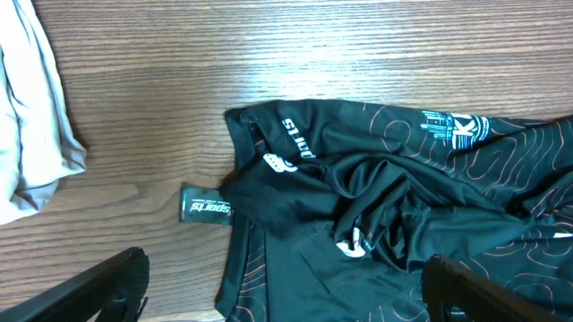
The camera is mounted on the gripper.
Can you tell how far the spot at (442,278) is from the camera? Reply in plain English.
It's 84 mm away.
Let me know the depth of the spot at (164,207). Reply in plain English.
The camera is 241 mm from the spot at (164,207).
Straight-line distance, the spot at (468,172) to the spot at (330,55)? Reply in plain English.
It's about 164 mm.
